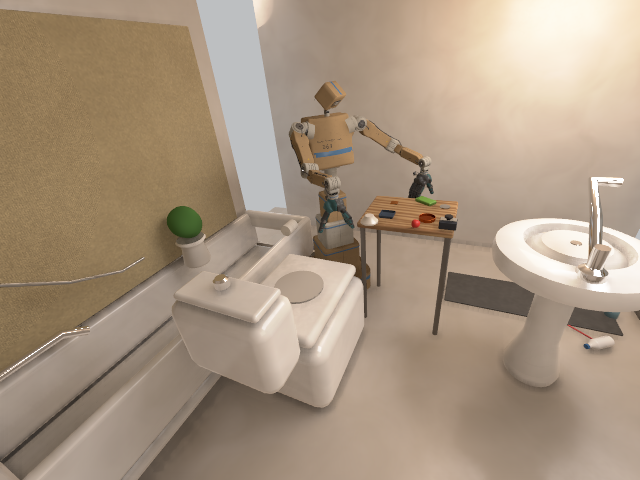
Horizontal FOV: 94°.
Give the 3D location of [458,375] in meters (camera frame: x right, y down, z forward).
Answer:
(0.893, 0.873, 1.913)

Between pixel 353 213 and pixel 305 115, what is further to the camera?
pixel 353 213

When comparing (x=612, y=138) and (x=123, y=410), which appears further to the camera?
(x=612, y=138)

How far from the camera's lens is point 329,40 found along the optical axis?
281.4cm

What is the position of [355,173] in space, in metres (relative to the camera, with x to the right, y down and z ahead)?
(0.402, -0.754, 3.362)

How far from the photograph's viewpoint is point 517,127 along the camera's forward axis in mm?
2535

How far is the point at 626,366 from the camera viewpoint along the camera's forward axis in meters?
1.86

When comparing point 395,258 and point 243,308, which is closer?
point 243,308

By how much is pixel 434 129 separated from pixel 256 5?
213.7 cm

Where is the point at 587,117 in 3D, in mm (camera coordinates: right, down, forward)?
(2090, -957, 2318)

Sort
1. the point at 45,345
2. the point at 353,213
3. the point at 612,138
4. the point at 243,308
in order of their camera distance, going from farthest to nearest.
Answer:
1. the point at 353,213
2. the point at 612,138
3. the point at 45,345
4. the point at 243,308

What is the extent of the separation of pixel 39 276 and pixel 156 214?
0.73 m

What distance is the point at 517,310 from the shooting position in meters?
2.32

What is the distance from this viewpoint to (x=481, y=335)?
2.17 metres

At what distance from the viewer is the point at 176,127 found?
2.15m

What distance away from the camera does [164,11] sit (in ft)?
6.75

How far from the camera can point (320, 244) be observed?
258.3cm

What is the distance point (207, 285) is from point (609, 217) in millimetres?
3283

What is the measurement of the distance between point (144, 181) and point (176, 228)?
1.222ft

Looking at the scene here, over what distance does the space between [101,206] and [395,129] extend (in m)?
2.54

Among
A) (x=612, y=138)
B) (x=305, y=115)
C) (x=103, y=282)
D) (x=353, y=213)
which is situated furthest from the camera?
(x=353, y=213)

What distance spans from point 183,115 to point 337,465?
2449mm

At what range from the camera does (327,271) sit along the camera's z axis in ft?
6.61
